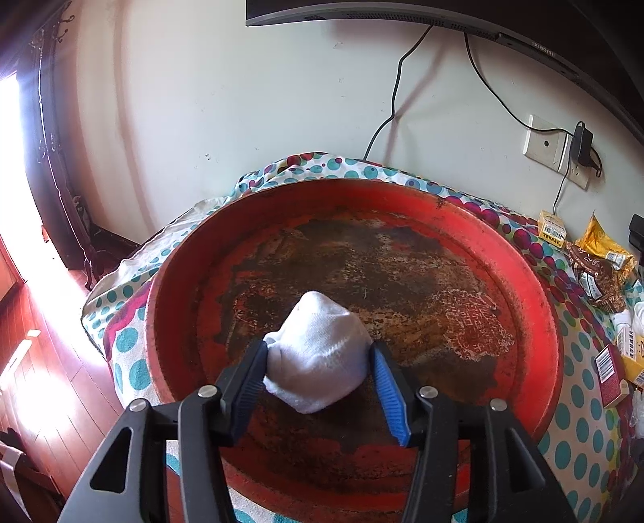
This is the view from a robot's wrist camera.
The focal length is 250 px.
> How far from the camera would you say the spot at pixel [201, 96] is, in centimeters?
I'd say 46.2 centimeters.
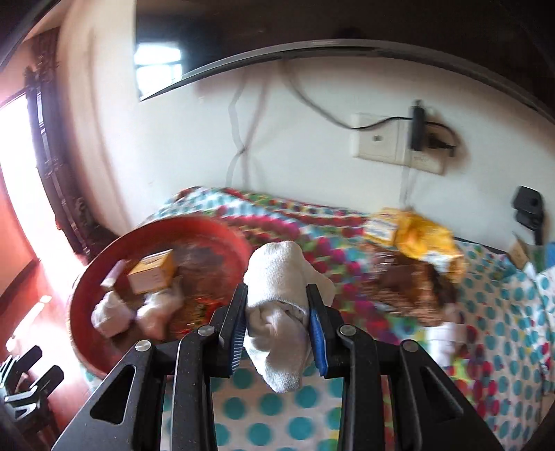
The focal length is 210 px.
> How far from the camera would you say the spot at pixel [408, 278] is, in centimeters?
I'd say 19.3 centimeters.
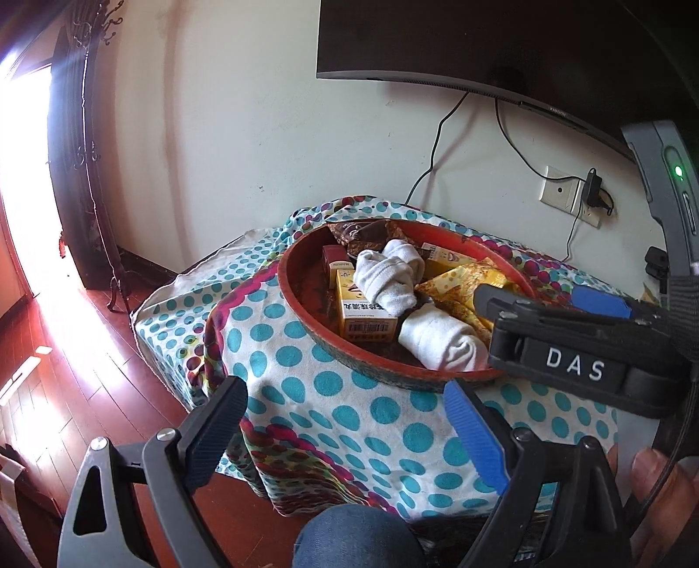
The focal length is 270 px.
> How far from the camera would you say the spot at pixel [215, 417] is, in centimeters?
I'd say 8.2 centimeters.
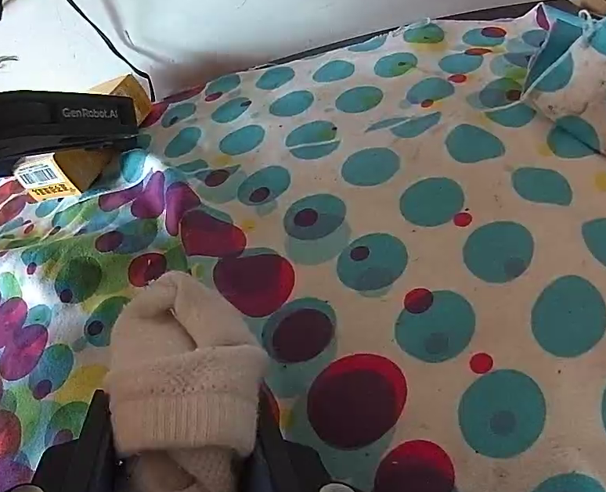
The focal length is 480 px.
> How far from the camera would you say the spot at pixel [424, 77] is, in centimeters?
I'd say 22.7 centimeters.
